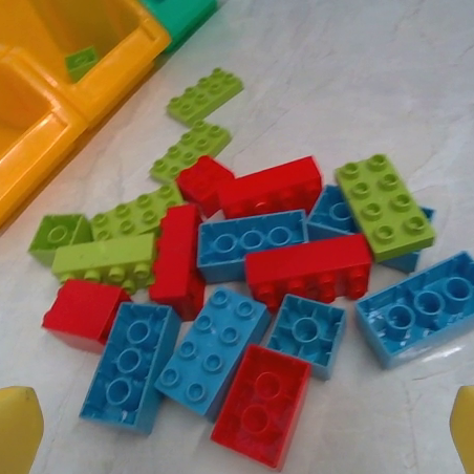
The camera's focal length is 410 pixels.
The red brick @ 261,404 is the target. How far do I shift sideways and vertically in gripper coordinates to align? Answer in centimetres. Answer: 0.8 to the right, 7.2 down
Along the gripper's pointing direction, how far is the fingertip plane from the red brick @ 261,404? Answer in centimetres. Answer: 7.1
